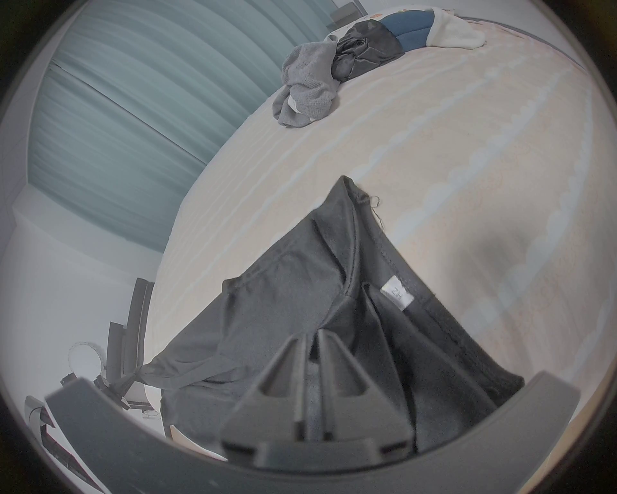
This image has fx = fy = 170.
- How do the spot at (x=313, y=322) and the spot at (x=364, y=310) compare, which is closer to the camera?
A: the spot at (x=313, y=322) B: the spot at (x=364, y=310)
- B
- The spot at (x=409, y=325) is how far from the camera?
A: 2.2 centimetres B: 8.2 centimetres C: 4.2 centimetres
- B
- How far is the spot at (x=305, y=194) from me, looking through this camera?
A: 19.1 centimetres B: 91.5 centimetres C: 41.8 centimetres D: 8.7 centimetres
- A
- Tell me how far into the scene the spot at (x=454, y=299) sits, measured from the camera.
A: 14.8 centimetres B: 7.5 centimetres
- B
